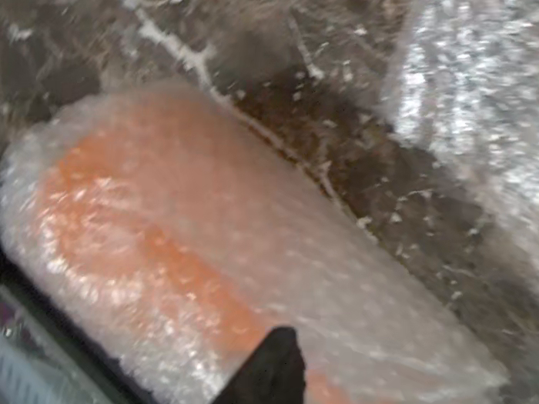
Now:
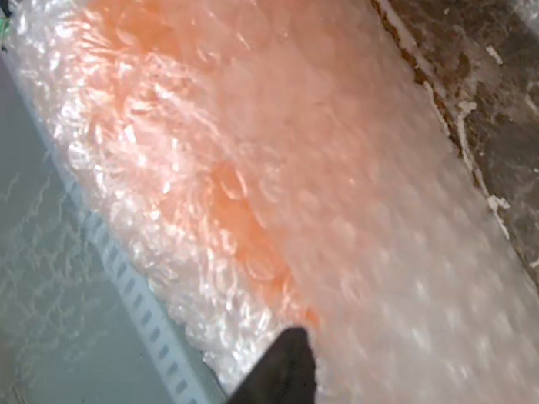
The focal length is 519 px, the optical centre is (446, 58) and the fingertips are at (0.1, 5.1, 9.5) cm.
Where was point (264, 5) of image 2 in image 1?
[162, 132]
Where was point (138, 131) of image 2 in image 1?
[93, 231]
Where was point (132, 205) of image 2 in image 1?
[92, 286]
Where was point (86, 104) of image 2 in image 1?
[55, 230]
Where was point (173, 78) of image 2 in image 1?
[110, 189]
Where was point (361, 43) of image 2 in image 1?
[235, 141]
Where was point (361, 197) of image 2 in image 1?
[242, 224]
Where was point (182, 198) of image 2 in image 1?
[128, 259]
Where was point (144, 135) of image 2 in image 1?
[97, 232]
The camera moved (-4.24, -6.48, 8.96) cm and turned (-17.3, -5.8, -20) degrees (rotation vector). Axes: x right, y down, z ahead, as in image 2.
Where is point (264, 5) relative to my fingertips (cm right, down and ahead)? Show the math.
In image 1: (162, 132)
Lens distortion: small, but non-square pixels can throw off triangulation
Depth by eye ≈ 13.9 cm
Right of the camera = (x - centre x) * depth / focal length = (264 - 446) * 13.9 / 519 = -4.9 cm
Down from the camera = (y - centre y) * depth / focal length = (5 - 58) * 13.9 / 519 = -1.4 cm
Offset = (right, down, depth) - fingertips = (-4.9, -1.4, 13.9) - (0.1, 5.1, 9.5) = (-5.0, -6.5, 4.4) cm
If I closed now, would that point be between the fingertips? no
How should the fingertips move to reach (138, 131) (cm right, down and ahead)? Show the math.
In image 1: (93, 231)
Lens distortion: small
Without the rotation = (93, 231) rotated by (17.3, 5.8, 20) degrees = (162, -44)
Shift in y = -44 - 131 = -175 px
Pixels from centre = -44 - 58 = -102 px
Depth = (focal length * move down - pixels from centre * move ahead) / shift = (519 * (-6.48) - (-102) * 8.96) / (-175) = (-3363.12 - (-913.92)) / (-175) = -2449.2 / (-175) = 14.0 cm
Right of the camera ≈ -8.3 cm
Down from the camera ≈ 1.8 cm
Offset = (right, down, depth) - fingertips = (-8.3, 1.8, 14.0) - (0.1, 5.1, 9.5) = (-8.4, -3.3, 4.5) cm
If I closed now, would that point be between the fingertips? no
